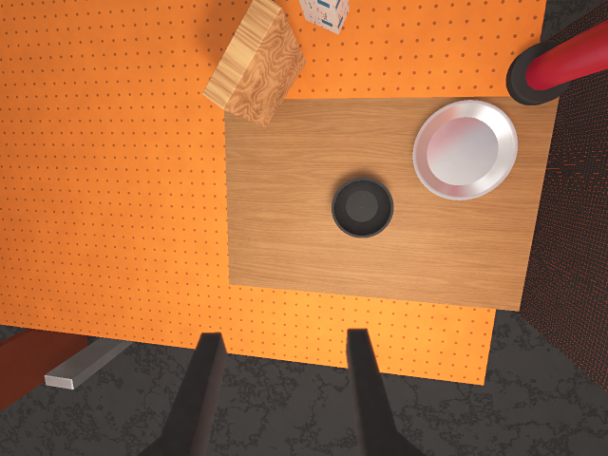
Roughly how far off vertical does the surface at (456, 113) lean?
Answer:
67°.
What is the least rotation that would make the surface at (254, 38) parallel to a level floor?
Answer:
0°.
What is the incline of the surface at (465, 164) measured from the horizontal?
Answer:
0°.
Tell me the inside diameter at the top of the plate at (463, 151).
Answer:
6 inches.
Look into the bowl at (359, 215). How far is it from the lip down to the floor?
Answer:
1 inch.
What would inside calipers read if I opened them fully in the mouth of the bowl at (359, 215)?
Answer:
4 inches.
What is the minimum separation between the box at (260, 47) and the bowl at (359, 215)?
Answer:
7 inches.
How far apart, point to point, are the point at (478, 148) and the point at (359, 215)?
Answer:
9 inches.
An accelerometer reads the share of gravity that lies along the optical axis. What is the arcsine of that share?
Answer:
75°.
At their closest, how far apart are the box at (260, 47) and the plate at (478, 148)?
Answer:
9 inches.
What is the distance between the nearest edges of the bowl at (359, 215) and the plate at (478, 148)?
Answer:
2 inches.
